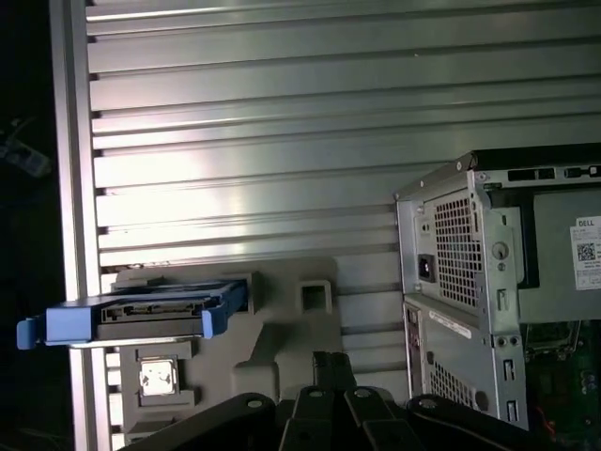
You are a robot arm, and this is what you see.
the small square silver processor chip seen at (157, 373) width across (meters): 0.034
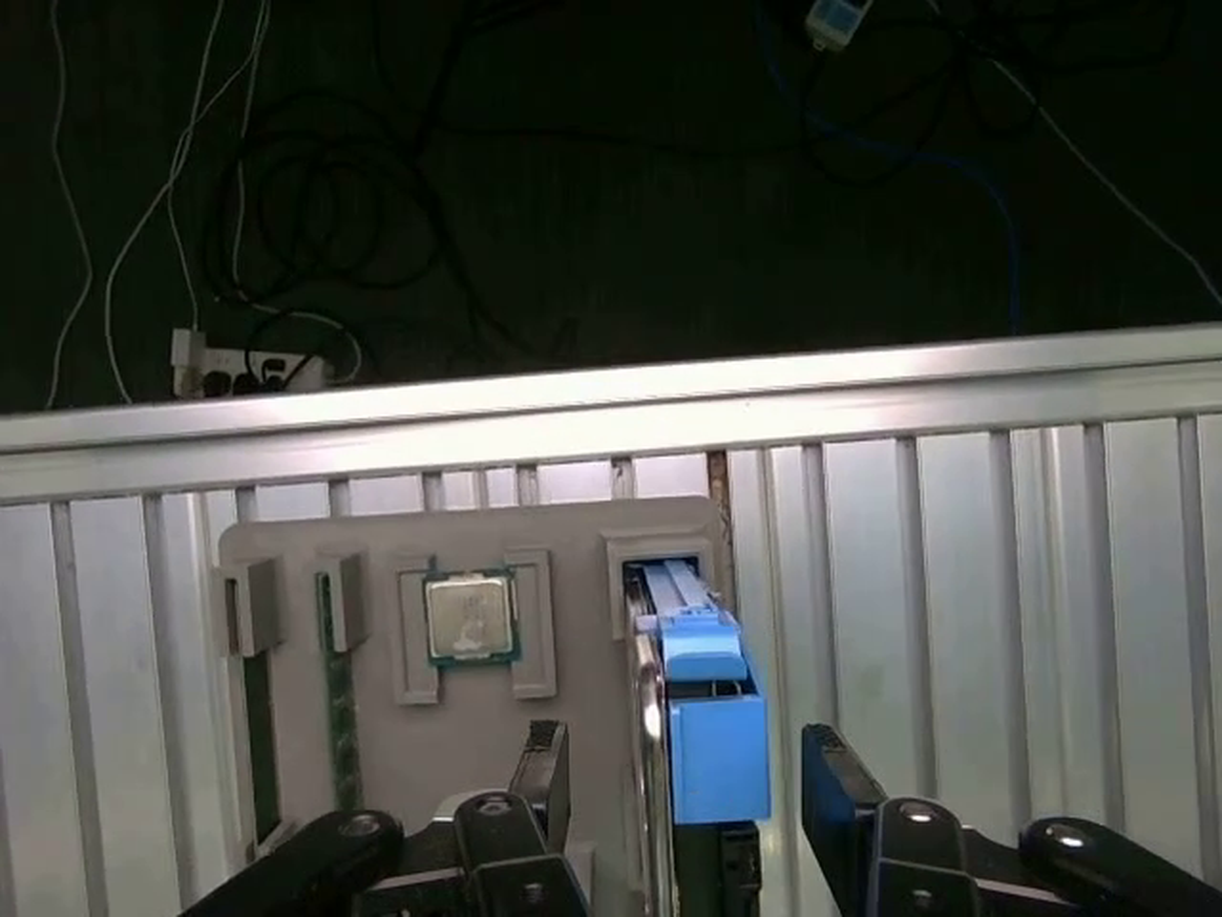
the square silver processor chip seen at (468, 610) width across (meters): 0.033
